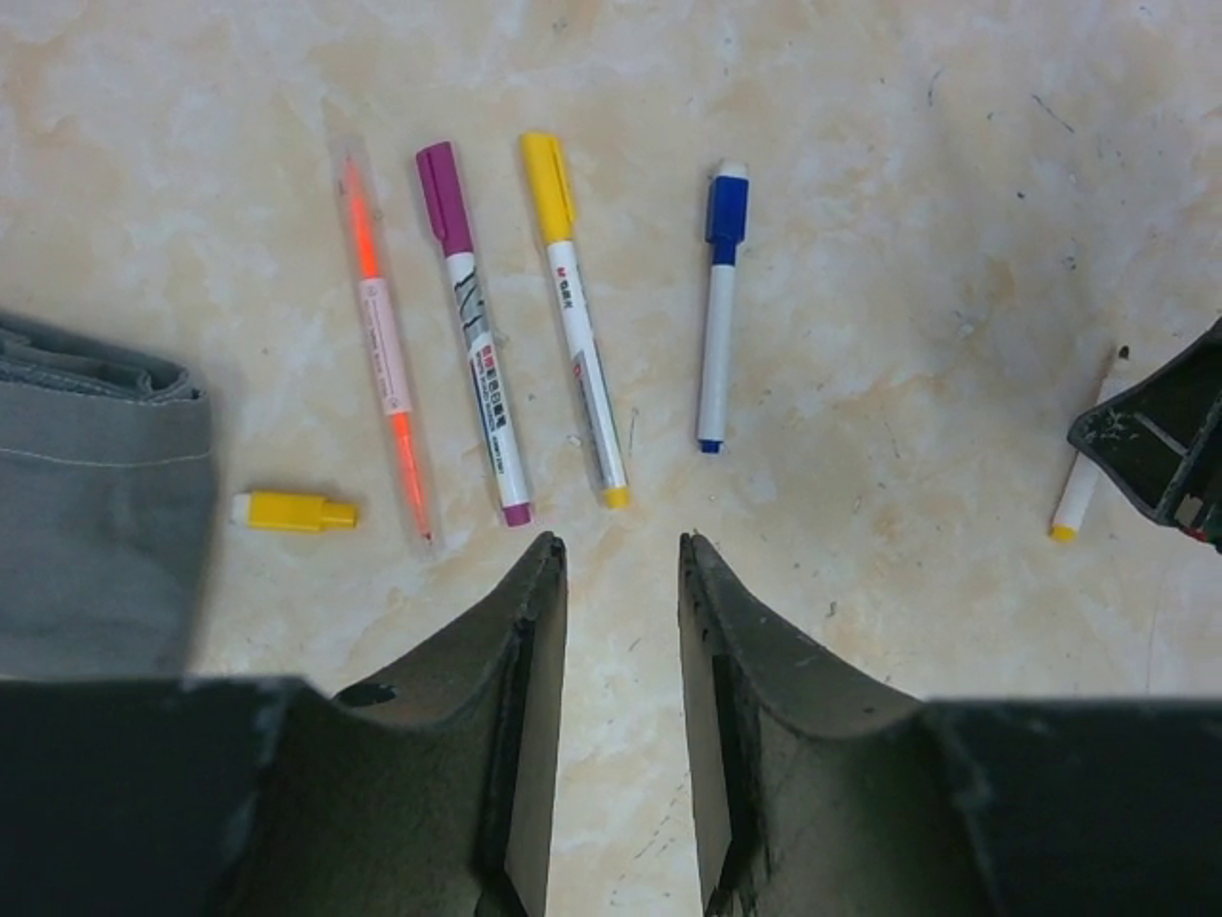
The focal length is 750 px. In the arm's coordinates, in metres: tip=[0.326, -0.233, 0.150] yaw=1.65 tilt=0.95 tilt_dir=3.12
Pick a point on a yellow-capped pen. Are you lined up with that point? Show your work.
Yellow-capped pen: pixel (541, 148)
Going straight down, the gripper lands at: (583, 536)
Error right in the picture ≈ -0.016 m
Error up in the picture ≈ 0.141 m
Picture right, in the arm's axes = (cos(yaw), sin(yaw)) = (cos(1.65), sin(1.65)) = (-0.079, 0.997)
Picture up, in the arm's axes = (-sin(yaw), cos(yaw)) = (-0.997, -0.079)
Move = error right × picture right + error up × picture up = -0.016 × (-0.079, 0.997) + 0.141 × (-0.997, -0.079) = (-0.139, -0.027) m
Goal = tip + move = (0.326, -0.233) + (-0.139, -0.027) = (0.187, -0.260) m
Length of the move = √((-0.139)² + (-0.027)²) = 0.142 m
Lined up (within 0.02 m)? 0.142 ≥ 0.02, so no
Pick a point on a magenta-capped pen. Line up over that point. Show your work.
Magenta-capped pen: pixel (434, 161)
Going straight down, the gripper lands at: (583, 536)
Error right in the picture ≈ -0.054 m
Error up in the picture ≈ 0.133 m
Picture right, in the arm's axes = (cos(yaw), sin(yaw)) = (cos(1.65), sin(1.65)) = (-0.079, 0.997)
Picture up, in the arm's axes = (-sin(yaw), cos(yaw)) = (-0.997, -0.079)
Move = error right × picture right + error up × picture up = -0.054 × (-0.079, 0.997) + 0.133 × (-0.997, -0.079) = (-0.128, -0.064) m
Goal = tip + move = (0.326, -0.233) + (-0.128, -0.064) = (0.198, -0.297) m
Length of the move = √((-0.128)² + (-0.064)²) = 0.143 m
Lined up to begin with (within 0.02 m)? 0.143 ≥ 0.02, so no
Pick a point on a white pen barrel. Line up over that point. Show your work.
White pen barrel: pixel (718, 325)
Going straight down, the gripper lands at: (583, 536)
Error right in the picture ≈ 0.050 m
Error up in the picture ≈ 0.078 m
Picture right, in the arm's axes = (cos(yaw), sin(yaw)) = (cos(1.65), sin(1.65)) = (-0.079, 0.997)
Picture up, in the arm's axes = (-sin(yaw), cos(yaw)) = (-0.997, -0.079)
Move = error right × picture right + error up × picture up = 0.050 × (-0.079, 0.997) + 0.078 × (-0.997, -0.079) = (-0.082, 0.044) m
Goal = tip + move = (0.326, -0.233) + (-0.082, 0.044) = (0.244, -0.189) m
Length of the move = √((-0.082)² + 0.044²) = 0.093 m
Lined up to begin with (within 0.02 m)? 0.093 ≥ 0.02, so no
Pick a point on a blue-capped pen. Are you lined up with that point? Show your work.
Blue-capped pen: pixel (728, 190)
Going straight down, the gripper lands at: (583, 536)
Error right in the picture ≈ 0.053 m
Error up in the picture ≈ 0.129 m
Picture right, in the arm's axes = (cos(yaw), sin(yaw)) = (cos(1.65), sin(1.65)) = (-0.079, 0.997)
Picture up, in the arm's axes = (-sin(yaw), cos(yaw)) = (-0.997, -0.079)
Move = error right × picture right + error up × picture up = 0.053 × (-0.079, 0.997) + 0.129 × (-0.997, -0.079) = (-0.133, 0.043) m
Goal = tip + move = (0.326, -0.233) + (-0.133, 0.043) = (0.193, -0.190) m
Length of the move = √((-0.133)² + 0.043²) = 0.140 m
Lined up (within 0.02 m)? 0.140 ≥ 0.02, so no
